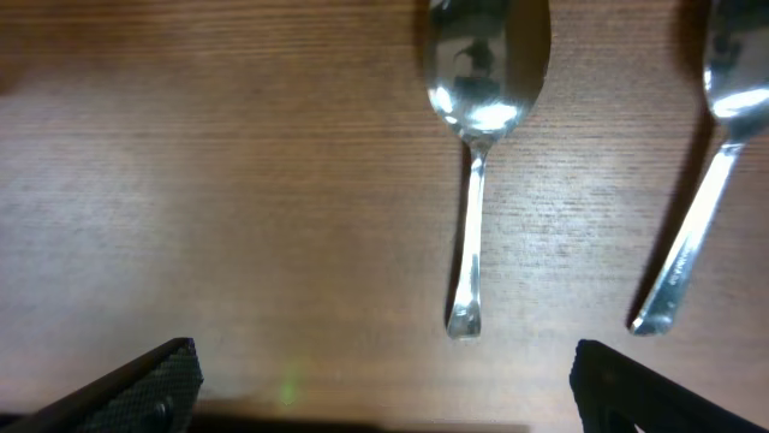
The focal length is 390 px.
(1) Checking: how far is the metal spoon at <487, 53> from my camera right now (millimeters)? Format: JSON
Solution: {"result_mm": 124}
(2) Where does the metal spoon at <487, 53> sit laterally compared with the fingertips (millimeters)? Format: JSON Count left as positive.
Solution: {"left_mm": -34}
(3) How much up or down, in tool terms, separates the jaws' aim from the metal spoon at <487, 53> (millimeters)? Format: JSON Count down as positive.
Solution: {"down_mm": -66}
